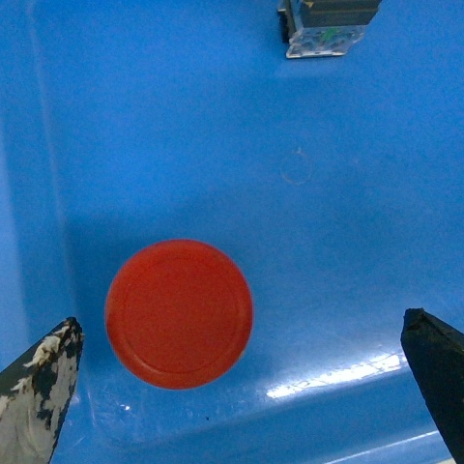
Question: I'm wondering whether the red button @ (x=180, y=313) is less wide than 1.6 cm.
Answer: Nope.

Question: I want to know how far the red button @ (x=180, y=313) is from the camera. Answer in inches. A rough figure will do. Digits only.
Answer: 4

